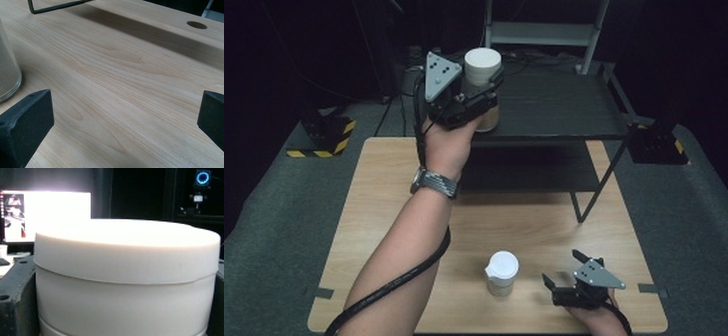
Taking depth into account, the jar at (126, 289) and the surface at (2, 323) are 0.035 metres apart.
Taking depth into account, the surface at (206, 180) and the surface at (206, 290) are 1.231 metres apart.
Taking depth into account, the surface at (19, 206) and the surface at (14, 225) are 0.118 metres apart.
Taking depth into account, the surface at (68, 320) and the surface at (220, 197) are 1.236 metres apart.
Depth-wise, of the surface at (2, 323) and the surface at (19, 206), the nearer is the surface at (2, 323).
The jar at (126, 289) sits 0.060 metres from the camera.
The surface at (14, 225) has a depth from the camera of 1.520 metres.
